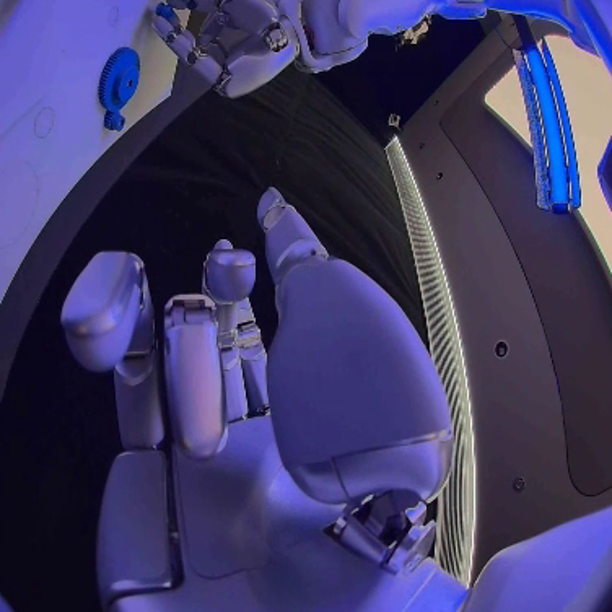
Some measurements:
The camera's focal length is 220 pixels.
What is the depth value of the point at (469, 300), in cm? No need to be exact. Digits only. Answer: 144
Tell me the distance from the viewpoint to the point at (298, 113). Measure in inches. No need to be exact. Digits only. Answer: 54
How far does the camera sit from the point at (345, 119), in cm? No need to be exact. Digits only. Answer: 200
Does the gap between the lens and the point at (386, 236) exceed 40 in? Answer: yes
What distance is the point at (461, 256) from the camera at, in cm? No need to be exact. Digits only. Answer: 155
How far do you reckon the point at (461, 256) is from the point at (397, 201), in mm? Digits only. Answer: 985
